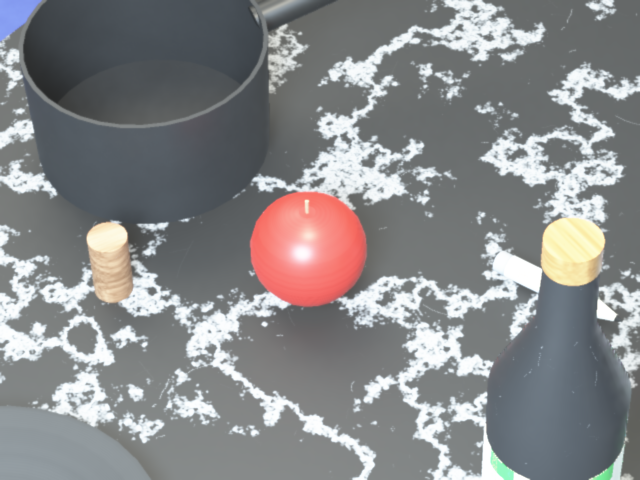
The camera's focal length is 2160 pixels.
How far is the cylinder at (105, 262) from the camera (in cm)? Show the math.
Actual span ≈ 2.5 cm
Edge pixels: (91, 265), (129, 259)
Span in the image = √((129 - 91)² + (265 - 259)²) = 38 px
Distance = focal length · actual span / span in the image = 2160 · 2.5 / 38 = 142.1 cm
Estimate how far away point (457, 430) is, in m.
1.361
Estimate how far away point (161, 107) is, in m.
1.558
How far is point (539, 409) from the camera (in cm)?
111.5
